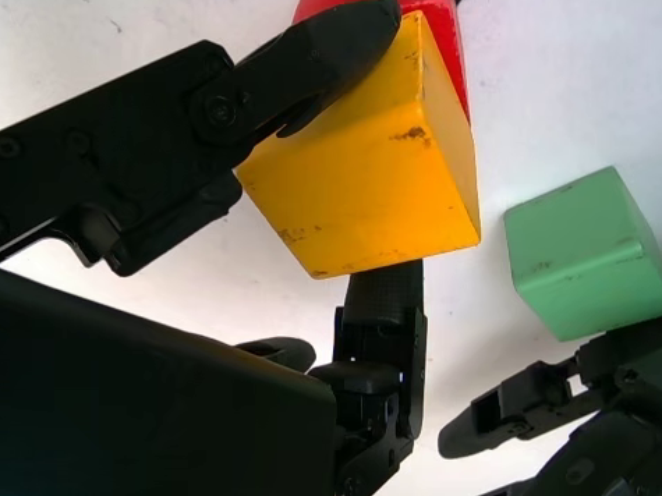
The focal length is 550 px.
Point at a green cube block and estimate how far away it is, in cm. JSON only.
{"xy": [584, 257], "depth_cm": 21.3}
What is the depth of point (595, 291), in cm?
22.1
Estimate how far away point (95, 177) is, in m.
0.08
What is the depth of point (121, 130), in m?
0.08
